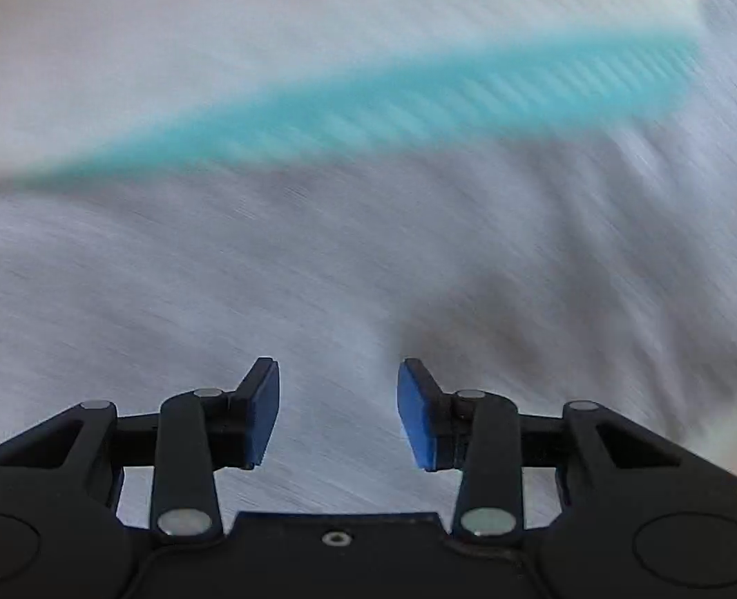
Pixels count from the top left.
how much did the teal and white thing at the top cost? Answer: Can't tell its price from the photo.
Depth estimate for the spot at (515, 78), please. Answer in a sentence. Answer: The spot at (515, 78) has a depth from the camera of 0.244 meters.
Out of the spot at (208, 12) and the spot at (271, 477), which is closer in? Answer in a sentence. Answer: Of the spot at (208, 12) and the spot at (271, 477), the camera is closer to the spot at (271, 477).
How far away does the spot @ (334, 277) sit from the point where this was shot? Answer in a sentence. Answer: The distance between the lens and the spot @ (334, 277) is 0.187 meters.
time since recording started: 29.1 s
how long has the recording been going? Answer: 29.1 s
Judging from the image, how far is the spot @ (334, 277) from the spot at (208, 12)? Answer in a sentence. Answer: The spot @ (334, 277) and the spot at (208, 12) sit about 0.172 meters from each other.
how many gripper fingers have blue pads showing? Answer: Two fingers have blue pads.
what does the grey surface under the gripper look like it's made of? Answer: Looks like fabric
